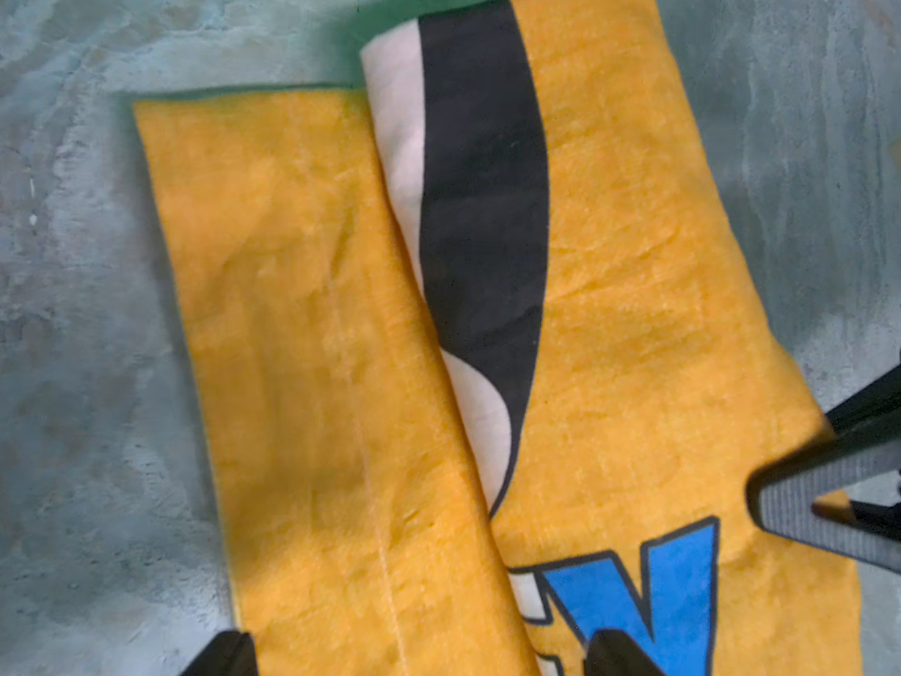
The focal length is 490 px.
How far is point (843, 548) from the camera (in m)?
0.142
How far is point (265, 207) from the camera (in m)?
0.152
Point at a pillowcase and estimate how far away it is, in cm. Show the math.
Pixel: (318, 354)
Opposite edges: (216, 486), (799, 377)
Span in pixels = sqrt((799 - 216)**2 + (486 - 377)**2) = 593 px
Physical span ~ 17.6 cm
Depth = focal length * physical span / span in pixels = 490 * 17.6 / 593 = 14.5 cm
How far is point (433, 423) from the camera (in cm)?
15.8
